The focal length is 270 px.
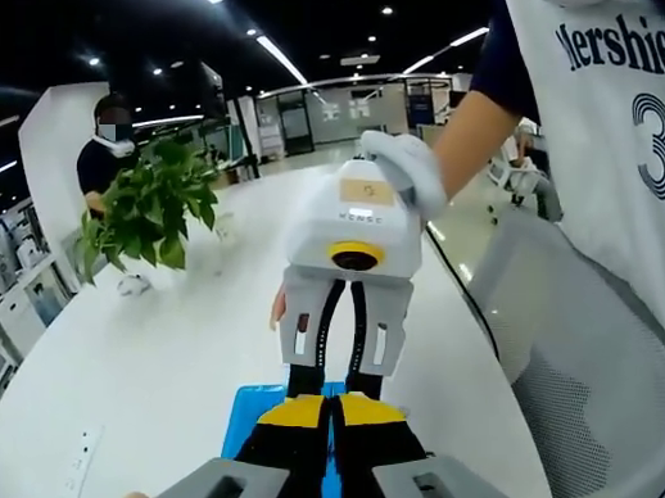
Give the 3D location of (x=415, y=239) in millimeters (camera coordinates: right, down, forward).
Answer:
(42, -5, 133)

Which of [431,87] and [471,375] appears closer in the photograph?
[471,375]

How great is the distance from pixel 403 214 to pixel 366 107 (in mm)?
6244

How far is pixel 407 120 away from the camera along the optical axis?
5.419m

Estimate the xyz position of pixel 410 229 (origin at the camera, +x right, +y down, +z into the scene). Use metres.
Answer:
(0.037, -0.010, 0.127)

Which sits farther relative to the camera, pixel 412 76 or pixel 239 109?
pixel 412 76

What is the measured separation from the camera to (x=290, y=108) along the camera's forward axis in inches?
219.21

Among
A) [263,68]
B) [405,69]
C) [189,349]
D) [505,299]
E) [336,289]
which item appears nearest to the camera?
[336,289]

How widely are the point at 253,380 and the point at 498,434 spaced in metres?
0.310

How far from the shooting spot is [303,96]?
545.0 centimetres

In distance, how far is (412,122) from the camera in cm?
535.7

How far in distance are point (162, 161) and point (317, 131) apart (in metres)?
5.809

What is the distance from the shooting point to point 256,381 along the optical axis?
1.036 ft

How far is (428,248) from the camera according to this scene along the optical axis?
0.555m

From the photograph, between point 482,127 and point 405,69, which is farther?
point 405,69

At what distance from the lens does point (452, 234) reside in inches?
91.23

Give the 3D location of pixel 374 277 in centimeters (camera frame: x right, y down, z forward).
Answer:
(2.6, 1.8, 16.7)

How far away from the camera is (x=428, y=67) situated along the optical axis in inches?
191.04

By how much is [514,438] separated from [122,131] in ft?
5.920

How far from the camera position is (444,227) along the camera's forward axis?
245.0 centimetres

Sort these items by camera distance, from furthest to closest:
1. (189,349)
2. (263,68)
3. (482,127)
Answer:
(263,68), (189,349), (482,127)

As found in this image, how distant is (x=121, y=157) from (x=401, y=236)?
1478 mm

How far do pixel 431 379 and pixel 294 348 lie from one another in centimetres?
20.7
